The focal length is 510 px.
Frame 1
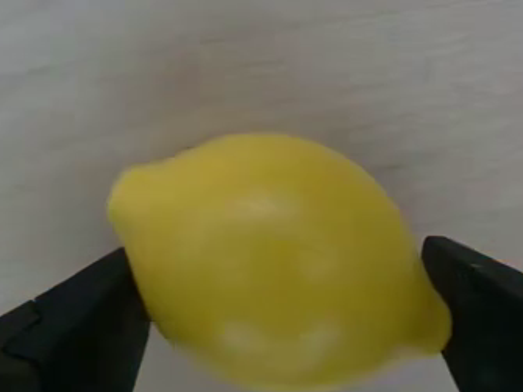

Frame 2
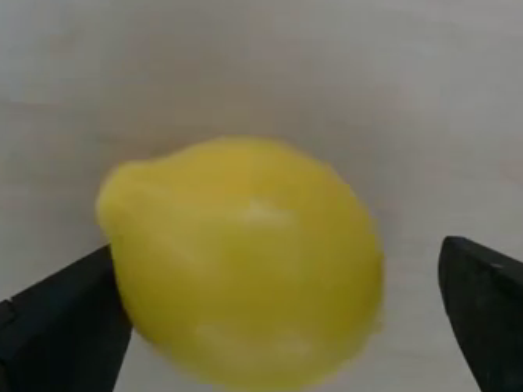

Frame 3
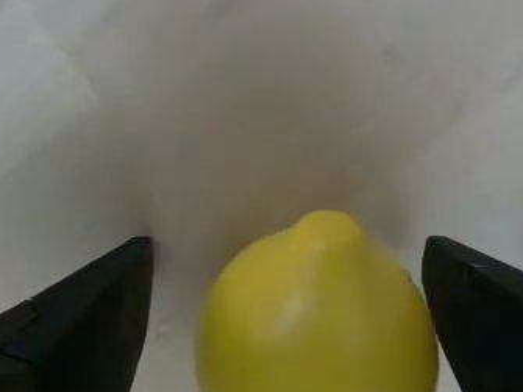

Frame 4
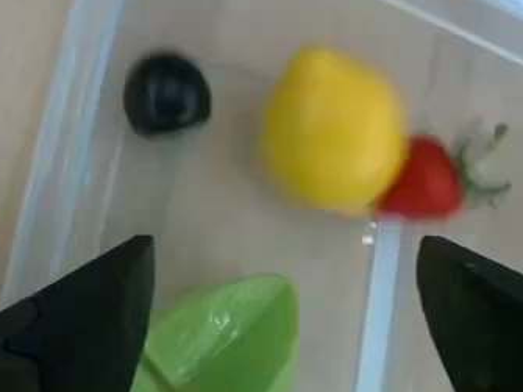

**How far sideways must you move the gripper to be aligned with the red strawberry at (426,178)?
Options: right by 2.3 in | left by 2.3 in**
right by 2.3 in

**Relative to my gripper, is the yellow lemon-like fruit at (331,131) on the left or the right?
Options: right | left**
right

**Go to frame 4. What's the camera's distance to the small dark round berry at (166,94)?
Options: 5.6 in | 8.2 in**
5.6 in

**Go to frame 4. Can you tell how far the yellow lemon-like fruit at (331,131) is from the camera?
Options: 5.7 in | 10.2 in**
5.7 in

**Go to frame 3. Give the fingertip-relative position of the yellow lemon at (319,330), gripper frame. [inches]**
right by 0.2 in / down by 0.1 in / back by 0.9 in

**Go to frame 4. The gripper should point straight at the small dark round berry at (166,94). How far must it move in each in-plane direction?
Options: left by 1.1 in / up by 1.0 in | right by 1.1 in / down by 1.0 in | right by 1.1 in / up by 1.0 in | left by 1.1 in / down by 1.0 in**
left by 1.1 in / up by 1.0 in

